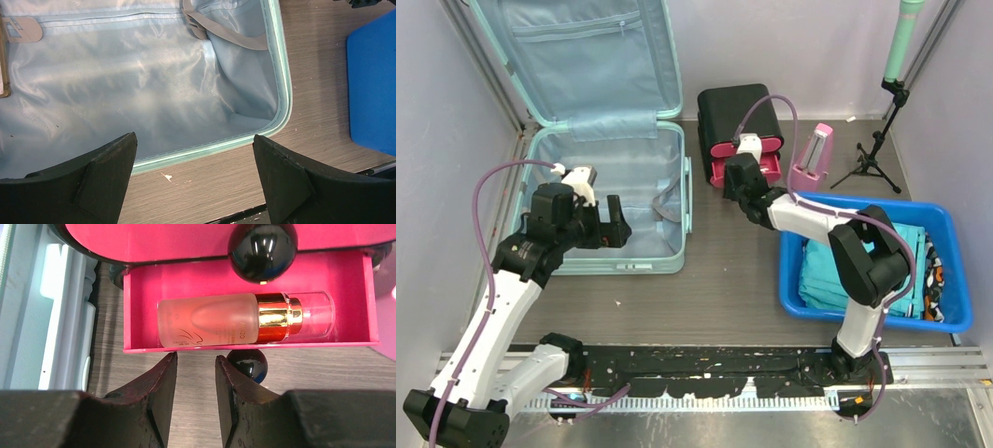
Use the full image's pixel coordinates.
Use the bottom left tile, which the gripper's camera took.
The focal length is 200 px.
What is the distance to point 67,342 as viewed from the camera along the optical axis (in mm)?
168

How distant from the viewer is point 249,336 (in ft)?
0.408

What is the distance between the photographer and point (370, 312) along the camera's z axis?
130mm

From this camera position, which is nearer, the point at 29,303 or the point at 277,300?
the point at 277,300

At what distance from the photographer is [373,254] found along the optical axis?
128 millimetres

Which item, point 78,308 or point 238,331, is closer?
point 238,331

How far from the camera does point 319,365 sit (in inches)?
8.97

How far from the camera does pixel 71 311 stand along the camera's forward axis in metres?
0.171

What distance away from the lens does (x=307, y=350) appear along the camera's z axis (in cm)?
23.1

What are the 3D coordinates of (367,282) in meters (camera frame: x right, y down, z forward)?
(0.110, -0.035, 0.130)

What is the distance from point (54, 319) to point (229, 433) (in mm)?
156

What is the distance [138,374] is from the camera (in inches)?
9.40

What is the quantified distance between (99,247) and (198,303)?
62mm

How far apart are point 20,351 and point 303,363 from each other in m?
0.263

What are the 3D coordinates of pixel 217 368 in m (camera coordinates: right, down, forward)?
(0.011, 0.019, 0.124)

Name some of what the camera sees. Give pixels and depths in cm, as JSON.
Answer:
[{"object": "pulled-out pink drawer", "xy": [140, 303], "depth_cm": 15.8}, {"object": "frosted pink bottle", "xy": [209, 319], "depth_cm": 12.3}]

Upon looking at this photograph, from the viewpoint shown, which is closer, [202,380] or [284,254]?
[284,254]

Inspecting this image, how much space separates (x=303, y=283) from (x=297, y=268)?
0.039ft
